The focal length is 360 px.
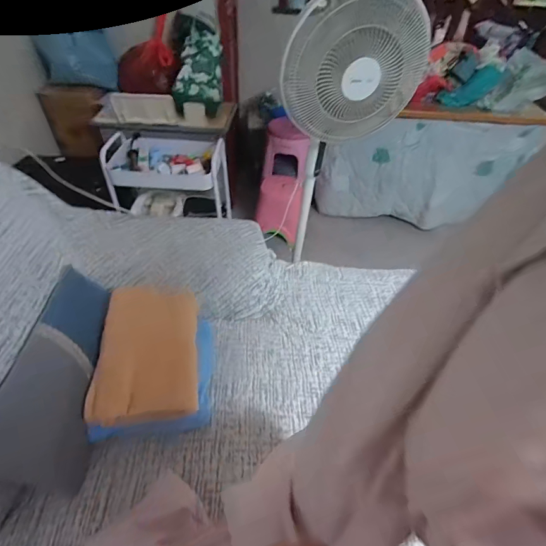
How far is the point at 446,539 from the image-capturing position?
299mm

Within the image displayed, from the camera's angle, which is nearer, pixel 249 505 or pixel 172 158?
pixel 249 505

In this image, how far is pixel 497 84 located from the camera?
201.8 cm

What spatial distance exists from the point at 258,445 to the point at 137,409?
31.8cm

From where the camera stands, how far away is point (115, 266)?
1.25 metres

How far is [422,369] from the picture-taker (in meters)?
0.36

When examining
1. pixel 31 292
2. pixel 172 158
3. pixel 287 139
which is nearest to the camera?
pixel 31 292

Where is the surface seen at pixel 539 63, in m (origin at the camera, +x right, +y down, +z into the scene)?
(1.417, -1.111, 1.928)

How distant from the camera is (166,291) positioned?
49.19 inches

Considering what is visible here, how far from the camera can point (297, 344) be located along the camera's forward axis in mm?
1172

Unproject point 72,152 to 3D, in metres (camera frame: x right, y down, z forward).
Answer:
(-1.019, -0.613, 1.850)

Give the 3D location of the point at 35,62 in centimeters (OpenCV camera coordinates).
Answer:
(-108.0, -95.6, 165.3)

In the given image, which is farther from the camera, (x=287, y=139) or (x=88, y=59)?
(x=287, y=139)

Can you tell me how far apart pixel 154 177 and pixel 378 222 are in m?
1.66

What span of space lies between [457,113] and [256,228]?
5.302 ft

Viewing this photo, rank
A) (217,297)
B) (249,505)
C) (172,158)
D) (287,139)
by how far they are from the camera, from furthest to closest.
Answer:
(287,139), (172,158), (217,297), (249,505)

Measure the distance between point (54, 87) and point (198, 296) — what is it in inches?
50.42

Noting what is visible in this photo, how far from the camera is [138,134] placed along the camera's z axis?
1.55 m

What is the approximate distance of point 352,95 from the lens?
3.393 feet

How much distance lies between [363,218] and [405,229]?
305 millimetres

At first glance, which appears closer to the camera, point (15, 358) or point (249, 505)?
point (249, 505)

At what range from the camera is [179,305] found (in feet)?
3.25

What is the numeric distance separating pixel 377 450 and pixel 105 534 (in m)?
0.71
